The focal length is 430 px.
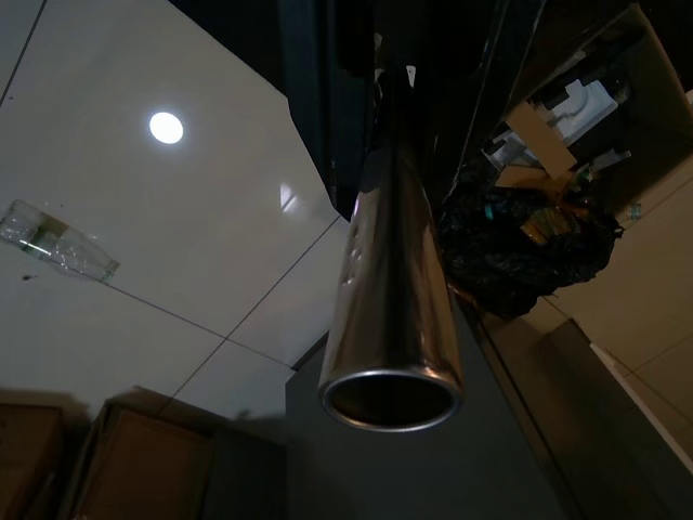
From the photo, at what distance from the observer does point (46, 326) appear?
0.926 metres

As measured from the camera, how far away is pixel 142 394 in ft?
3.562

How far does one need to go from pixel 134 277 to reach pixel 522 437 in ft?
2.522

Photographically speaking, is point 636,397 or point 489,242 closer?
point 489,242

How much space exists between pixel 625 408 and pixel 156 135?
3.643 feet

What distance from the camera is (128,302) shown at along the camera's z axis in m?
0.918

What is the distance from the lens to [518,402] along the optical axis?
643 millimetres

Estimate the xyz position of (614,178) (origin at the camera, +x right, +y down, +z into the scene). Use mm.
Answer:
(476, -166, 764)

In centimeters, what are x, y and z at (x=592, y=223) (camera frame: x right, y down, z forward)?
(39.5, -7.7, 69.1)

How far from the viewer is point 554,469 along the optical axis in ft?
1.836

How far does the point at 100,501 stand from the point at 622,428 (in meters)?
1.126

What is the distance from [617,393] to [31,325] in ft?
4.280

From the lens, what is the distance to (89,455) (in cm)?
104.7

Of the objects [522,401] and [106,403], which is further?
[106,403]

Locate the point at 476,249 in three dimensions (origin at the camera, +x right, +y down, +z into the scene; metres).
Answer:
(0.213, -0.035, 0.712)

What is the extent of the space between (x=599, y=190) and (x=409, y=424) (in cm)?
84.3

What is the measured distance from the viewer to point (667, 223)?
0.966 metres

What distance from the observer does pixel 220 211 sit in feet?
2.723

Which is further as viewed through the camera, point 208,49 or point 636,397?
point 636,397

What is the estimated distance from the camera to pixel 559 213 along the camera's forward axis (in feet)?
2.266

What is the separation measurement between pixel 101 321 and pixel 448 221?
761 mm
